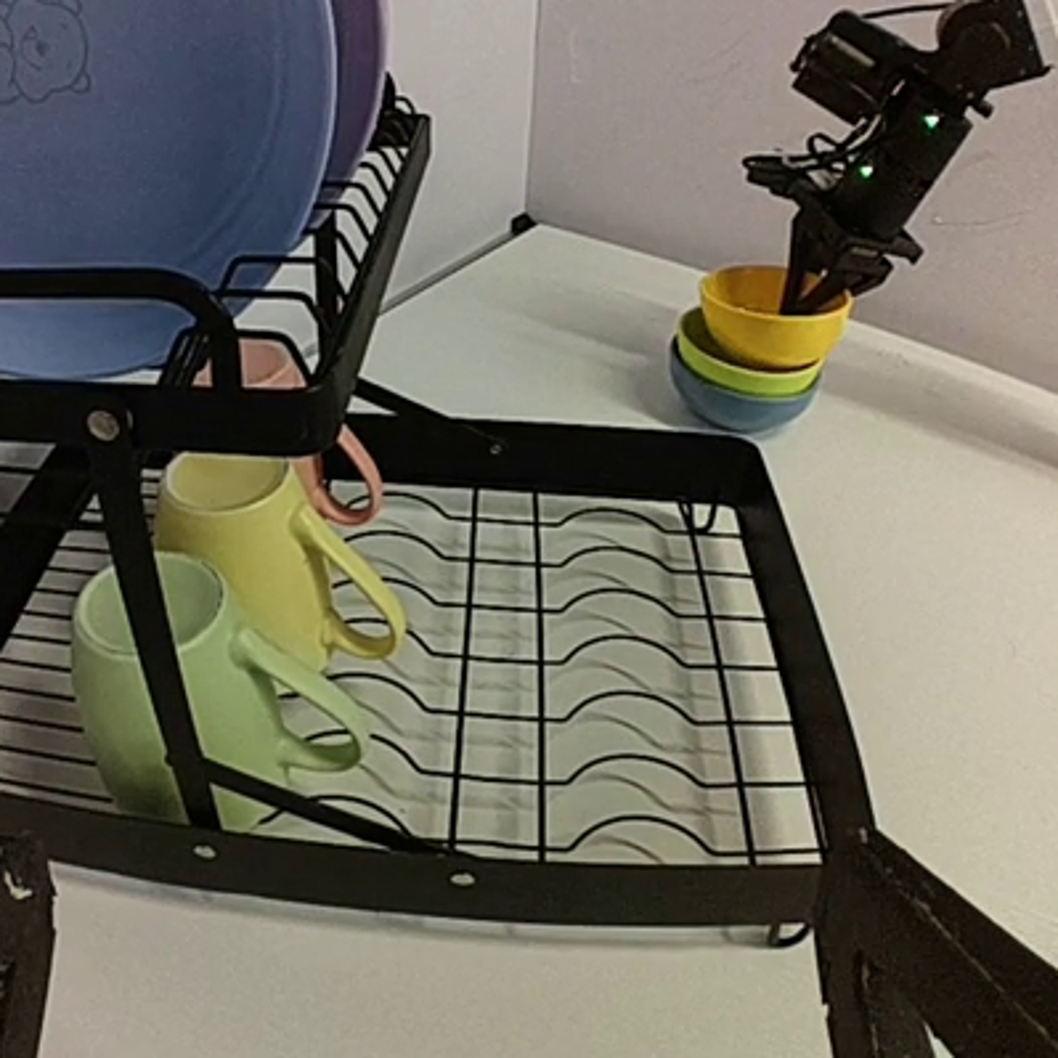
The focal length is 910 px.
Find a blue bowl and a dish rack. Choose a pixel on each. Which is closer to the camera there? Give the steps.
Blue bowl: pixel (741, 407), depth ≈ 61.4 cm
Dish rack: pixel (616, 746), depth ≈ 40.3 cm
Depths: 40.3 < 61.4
Closer: dish rack
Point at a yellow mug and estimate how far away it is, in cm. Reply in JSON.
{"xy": [234, 513], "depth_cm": 35.8}
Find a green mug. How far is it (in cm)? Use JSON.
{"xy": [234, 672], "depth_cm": 31.3}
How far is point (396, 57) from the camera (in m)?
0.728
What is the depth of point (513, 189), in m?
0.974
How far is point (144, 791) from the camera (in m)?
0.322
